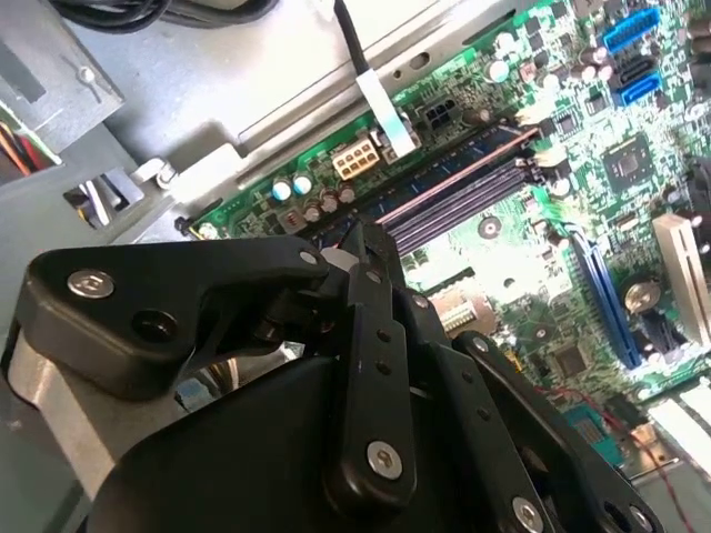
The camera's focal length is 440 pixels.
1. Measure how far point [303, 110] and point [133, 44] are from each other. Give it in cm.
around 7.8cm
2. Is the distance from the camera to point [417, 263] smaller than the distance from the camera to point [220, 304]?
no
3. Camera-to-point [117, 351] range (cm)?
around 6.2cm
4. Estimate how far from the lens point [303, 110] is. Give it in cm.
around 20.5cm
5. Estimate how far from the lens point [133, 44] is. Give it in cm.
around 19.0cm
6. Find the distance between point [438, 107] and the camera. Give it in cm.
around 18.6cm
